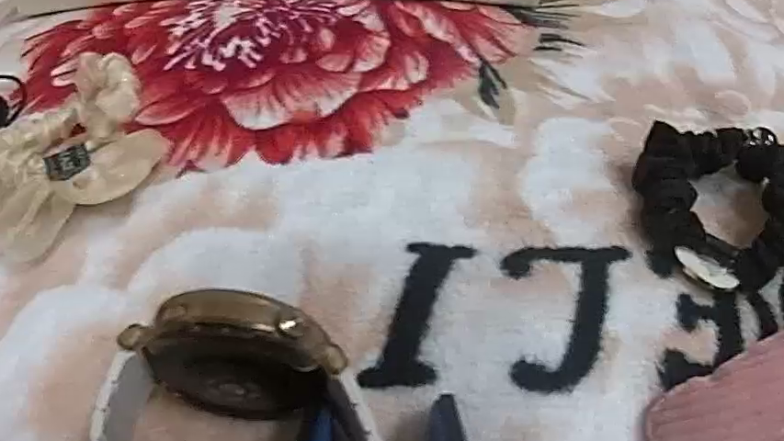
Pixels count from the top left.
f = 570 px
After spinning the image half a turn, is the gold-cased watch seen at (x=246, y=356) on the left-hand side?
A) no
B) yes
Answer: A
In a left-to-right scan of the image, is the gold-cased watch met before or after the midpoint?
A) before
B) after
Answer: A
